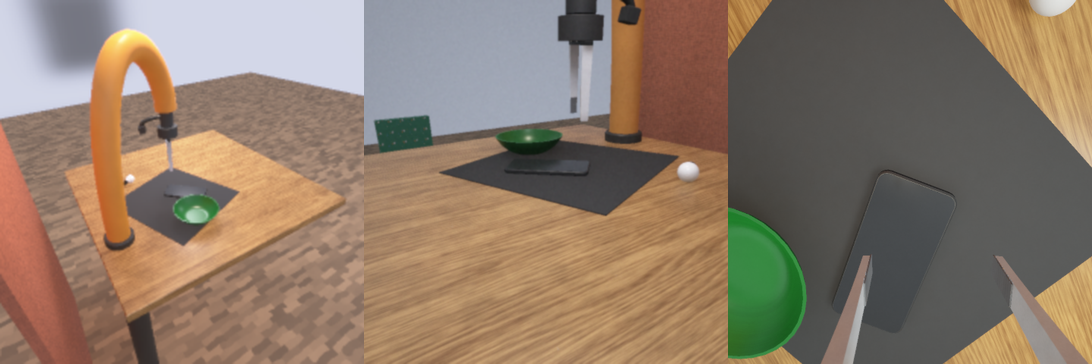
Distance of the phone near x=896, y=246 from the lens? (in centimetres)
24.8 centimetres

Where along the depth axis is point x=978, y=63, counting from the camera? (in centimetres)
21.8 centimetres

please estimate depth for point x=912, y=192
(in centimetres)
23.5 centimetres

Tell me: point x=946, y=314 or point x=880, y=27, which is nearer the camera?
Point x=880, y=27

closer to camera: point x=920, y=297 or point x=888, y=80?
Point x=888, y=80

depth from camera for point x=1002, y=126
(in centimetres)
22.8 centimetres

